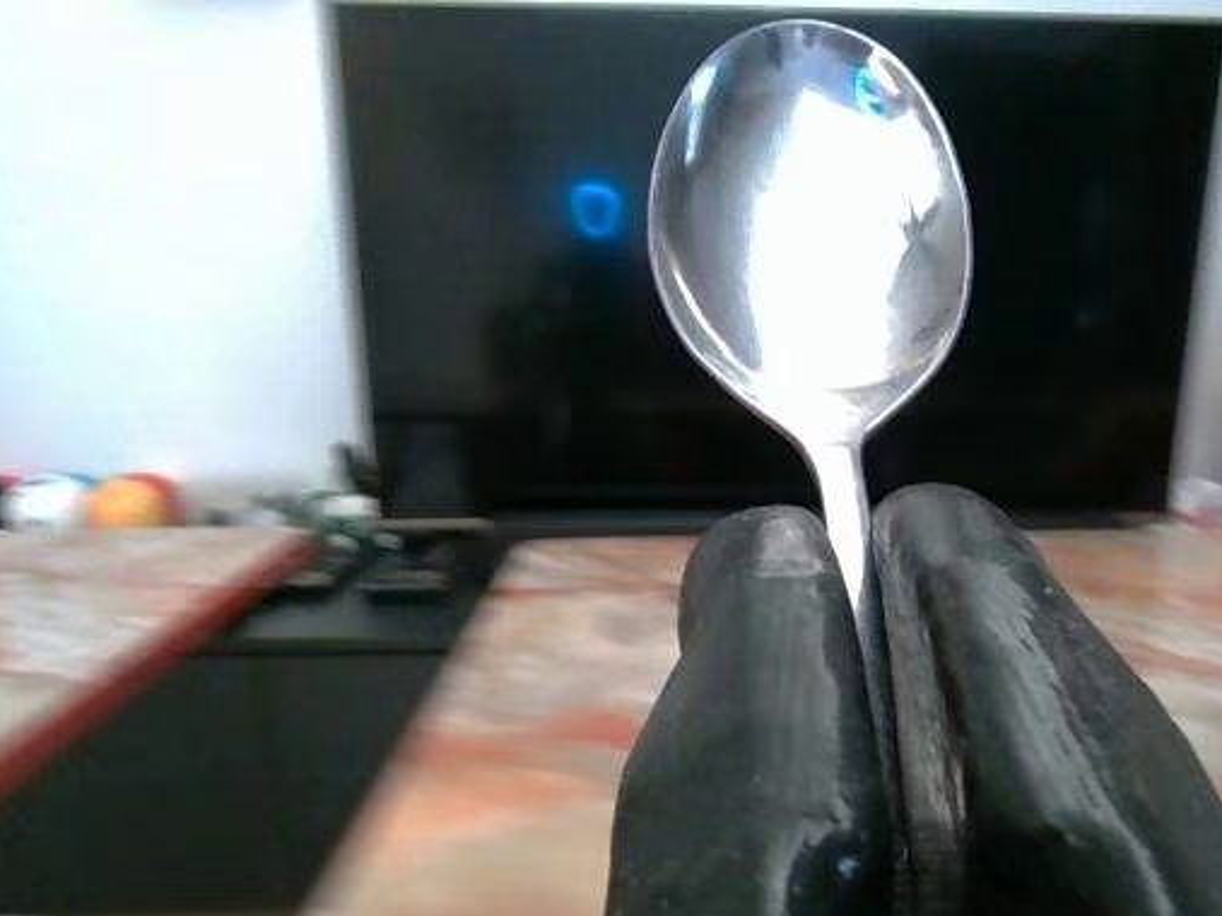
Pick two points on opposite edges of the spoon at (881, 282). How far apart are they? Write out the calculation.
True size ≈ 3.6 cm
Endpoints: (721, 382), (971, 227)
Apparent size = √((971 − 721)² + (382 − 227)²) = 294 px
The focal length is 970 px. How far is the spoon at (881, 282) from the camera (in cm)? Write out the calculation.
Distance = focal length × true size ÷ apparent size = 970 × 3.6 ÷ 294 = 11.9 cm
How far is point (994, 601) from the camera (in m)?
0.07
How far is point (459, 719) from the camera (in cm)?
53.1
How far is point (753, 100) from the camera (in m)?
0.12
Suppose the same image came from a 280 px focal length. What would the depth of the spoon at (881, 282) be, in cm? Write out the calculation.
Distance = focal length × true size ÷ apparent size = 280 × 3.6 ÷ 294 = 3.4 cm
